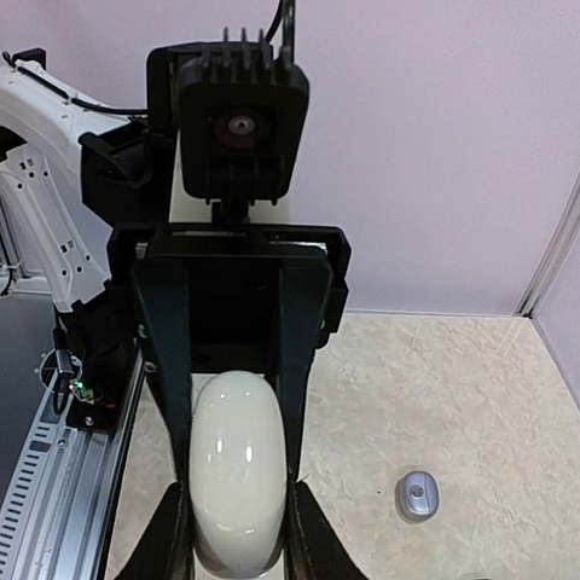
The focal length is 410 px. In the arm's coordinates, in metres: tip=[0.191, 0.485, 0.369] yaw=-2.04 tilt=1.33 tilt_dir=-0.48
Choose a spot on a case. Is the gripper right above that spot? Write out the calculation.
Case: at (238, 477)
Going straight down, the gripper lands at: (237, 500)
Gap right in the image ≈ 0.000 m
Gap up in the image ≈ -0.001 m
Image right, in the arm's axes = (cos(yaw), sin(yaw)) = (cos(-2.04), sin(-2.04)) = (-0.452, -0.892)
Image up, in the arm's axes = (-sin(yaw), cos(yaw)) = (0.892, -0.452)
Move = gap right × image right + gap up × image up = 0.000 × (-0.452, -0.892) + (-0.001) × (0.892, -0.452) = (-0.001, 0.000) m
New position = tip + move = (0.191, 0.485) + (-0.001, 0.000) = (0.190, 0.485) m
Distance to move = √((-0.001)² + 0.000²) = 0.001 m
Lined up (within 0.02 m)? 0.001 < 0.02, so yes
